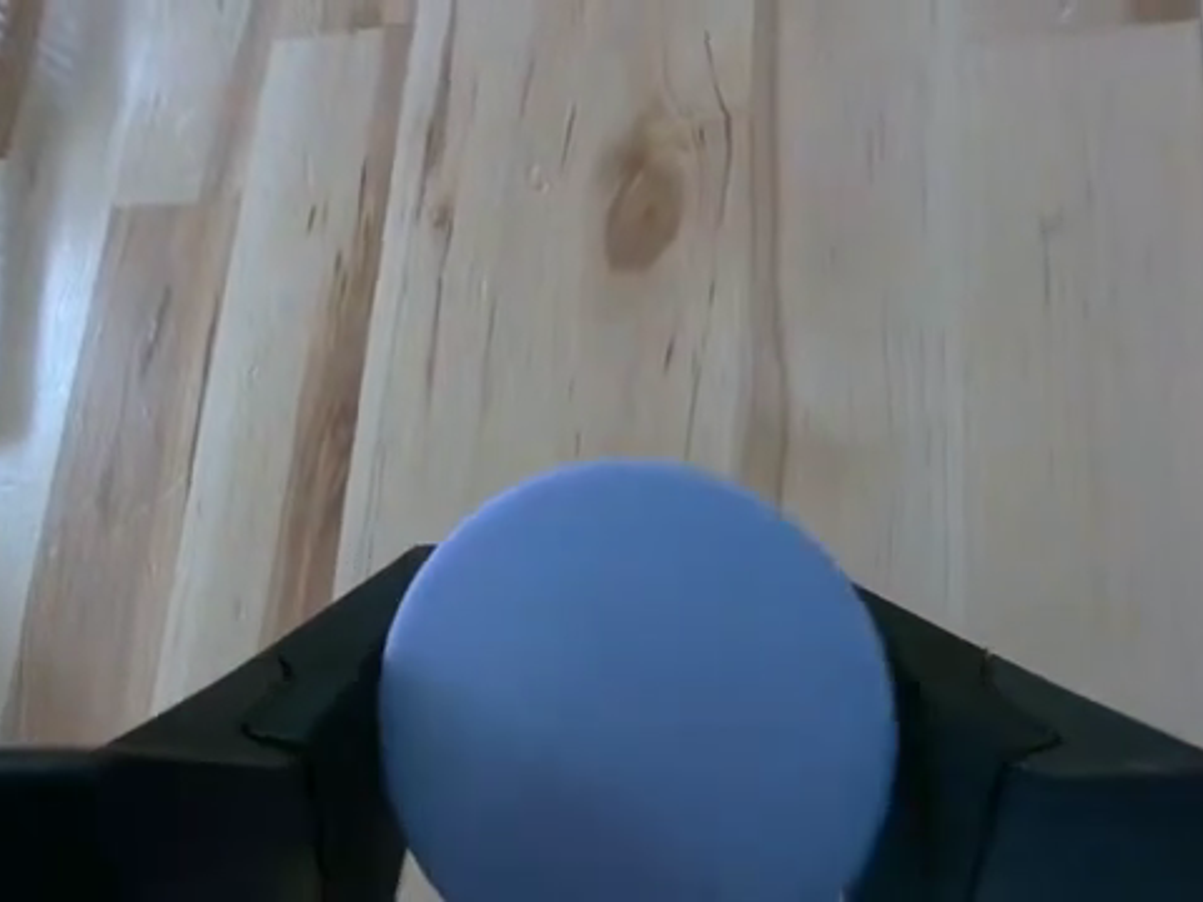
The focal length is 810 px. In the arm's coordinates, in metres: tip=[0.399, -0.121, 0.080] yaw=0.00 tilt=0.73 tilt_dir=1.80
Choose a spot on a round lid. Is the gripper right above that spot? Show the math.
Round lid: pixel (637, 677)
Where the gripper would land: (599, 600)
Gap right in the picture ≈ 0.008 m
Gap up in the picture ≈ -0.014 m
Picture right, in the arm's axes = (cos(yaw), sin(yaw)) = (cos(0.00), sin(0.00)) = (1.000, 0.000)
Picture up, in the arm's axes = (-sin(yaw), cos(yaw)) = (0.000, 1.000)
Move = gap right × picture right + gap up × picture up = 0.008 × (1.000, 0.000) + (-0.014) × (0.000, 1.000) = (0.008, -0.014) m
Goal = tip + move = (0.399, -0.121) + (0.008, -0.014) = (0.407, -0.135) m
Length of the move = √(0.008² + (-0.014)²) = 0.016 m
Lined up (within 0.02 m)? 0.016 < 0.02, so yes
